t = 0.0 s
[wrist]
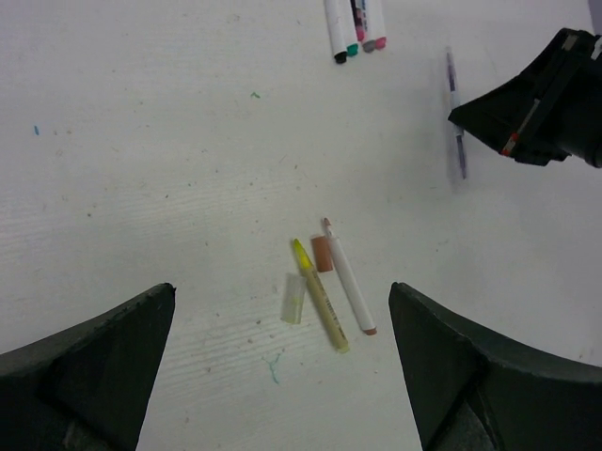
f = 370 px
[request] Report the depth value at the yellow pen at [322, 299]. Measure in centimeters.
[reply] 30.8
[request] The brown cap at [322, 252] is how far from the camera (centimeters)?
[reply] 31.3
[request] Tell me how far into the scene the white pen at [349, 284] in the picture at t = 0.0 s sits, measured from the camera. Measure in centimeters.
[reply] 32.4
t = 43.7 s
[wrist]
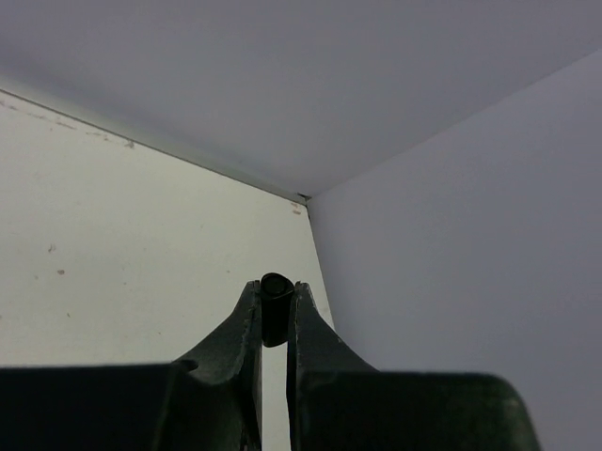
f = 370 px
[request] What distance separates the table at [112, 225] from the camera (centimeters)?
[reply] 45.7
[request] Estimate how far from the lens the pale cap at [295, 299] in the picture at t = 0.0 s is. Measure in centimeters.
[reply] 30.5
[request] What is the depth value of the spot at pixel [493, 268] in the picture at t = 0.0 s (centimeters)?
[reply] 41.2
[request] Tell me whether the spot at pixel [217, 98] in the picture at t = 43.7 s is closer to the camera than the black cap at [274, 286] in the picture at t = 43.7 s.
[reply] No.
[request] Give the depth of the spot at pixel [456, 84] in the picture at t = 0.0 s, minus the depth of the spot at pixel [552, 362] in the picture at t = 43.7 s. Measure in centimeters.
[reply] -19.5
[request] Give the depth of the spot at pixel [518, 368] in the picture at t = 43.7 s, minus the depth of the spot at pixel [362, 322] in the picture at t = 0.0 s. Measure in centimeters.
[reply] 31.2
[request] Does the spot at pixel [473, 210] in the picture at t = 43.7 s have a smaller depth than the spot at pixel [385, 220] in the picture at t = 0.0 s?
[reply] No.
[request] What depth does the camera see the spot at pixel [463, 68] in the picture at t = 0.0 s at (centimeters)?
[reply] 42.7
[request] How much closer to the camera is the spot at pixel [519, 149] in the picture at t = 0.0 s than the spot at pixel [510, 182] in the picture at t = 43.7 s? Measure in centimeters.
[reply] 41.2
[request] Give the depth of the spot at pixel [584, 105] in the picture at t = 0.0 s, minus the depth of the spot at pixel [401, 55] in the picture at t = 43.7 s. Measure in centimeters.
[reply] -30.1
